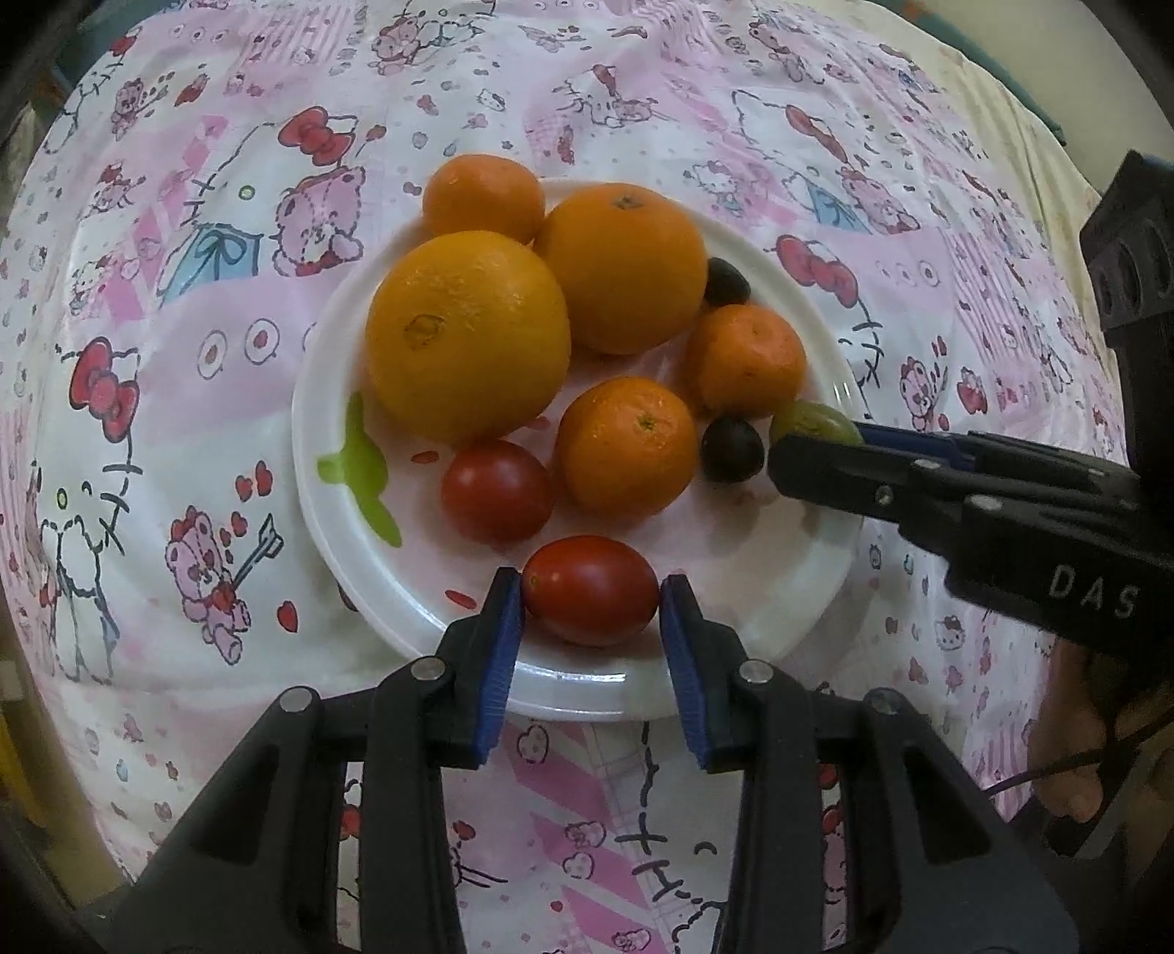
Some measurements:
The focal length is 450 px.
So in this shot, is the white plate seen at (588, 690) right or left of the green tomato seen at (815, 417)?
left
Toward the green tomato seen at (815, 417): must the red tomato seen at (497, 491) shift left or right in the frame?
right
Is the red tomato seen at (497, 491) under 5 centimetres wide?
yep
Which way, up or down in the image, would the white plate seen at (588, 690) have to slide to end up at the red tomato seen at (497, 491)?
up
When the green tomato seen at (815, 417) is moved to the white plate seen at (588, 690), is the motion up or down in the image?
down
